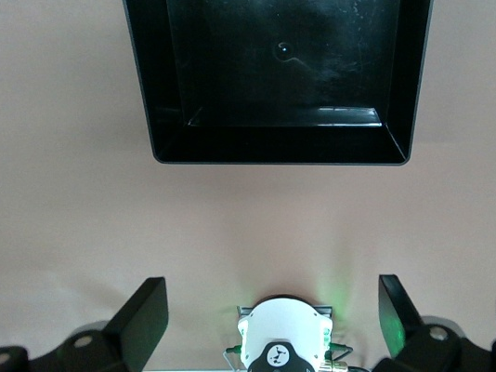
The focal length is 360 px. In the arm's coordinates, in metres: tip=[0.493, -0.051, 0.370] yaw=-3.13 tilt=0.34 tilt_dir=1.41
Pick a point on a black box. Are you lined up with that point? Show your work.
Black box: at (276, 153)
Spot straight below the gripper: (301, 74)
Error right in the image ≈ -0.031 m
Error up in the image ≈ -0.086 m
Image right, in the arm's axes = (cos(yaw), sin(yaw)) = (cos(-3.13), sin(-3.13)) = (-1.000, -0.012)
Image up, in the arm's axes = (-sin(yaw), cos(yaw)) = (0.012, -1.000)
Move = error right · image right + error up · image up = -0.031 · (-1.000, -0.012) + (-0.086) · (0.012, -1.000) = (0.030, 0.086) m
Goal = tip + move = (0.493, -0.051) + (0.030, 0.086) = (0.523, 0.035) m
Distance to move = √(0.030² + 0.086²) = 0.091 m
Lined up (within 0.02 m)? 0.091 ≥ 0.02, so no
